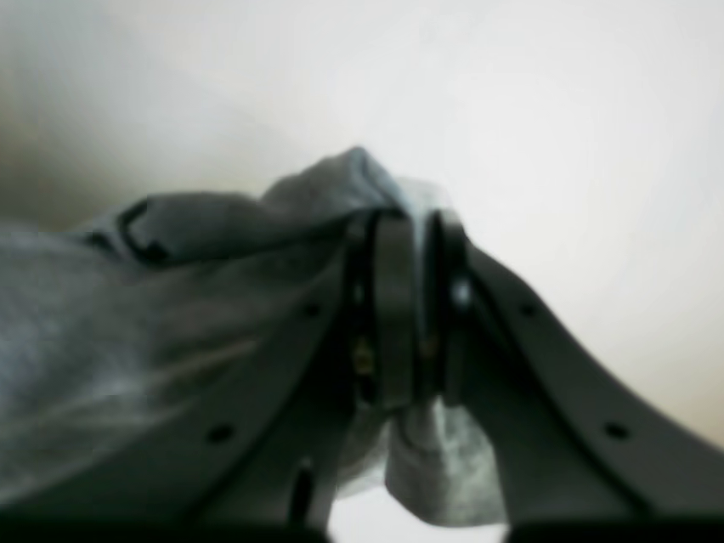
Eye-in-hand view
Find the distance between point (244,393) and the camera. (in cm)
6.9 centimeters or so.
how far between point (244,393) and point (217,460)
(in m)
My estimate is 0.012 meters.
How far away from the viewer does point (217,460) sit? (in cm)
I'd estimate 5.8 centimeters.
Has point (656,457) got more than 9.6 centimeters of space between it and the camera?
No
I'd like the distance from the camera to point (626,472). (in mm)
Maybe 49 millimeters.
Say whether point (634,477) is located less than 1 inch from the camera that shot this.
No
